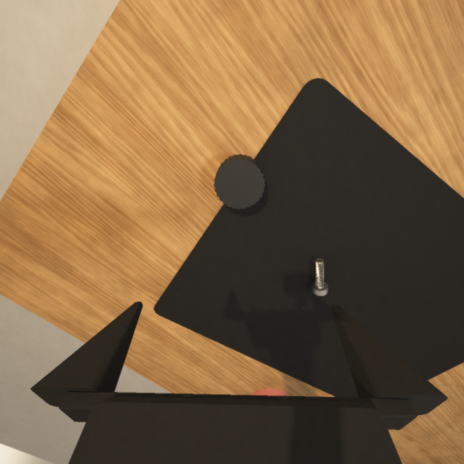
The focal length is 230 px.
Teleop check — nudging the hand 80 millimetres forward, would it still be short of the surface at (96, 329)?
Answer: Yes.
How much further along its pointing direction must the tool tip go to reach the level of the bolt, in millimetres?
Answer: Roughly 149 millimetres.
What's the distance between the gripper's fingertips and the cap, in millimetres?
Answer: Roughly 158 millimetres.
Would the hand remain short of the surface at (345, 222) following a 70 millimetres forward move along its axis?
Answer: Yes.
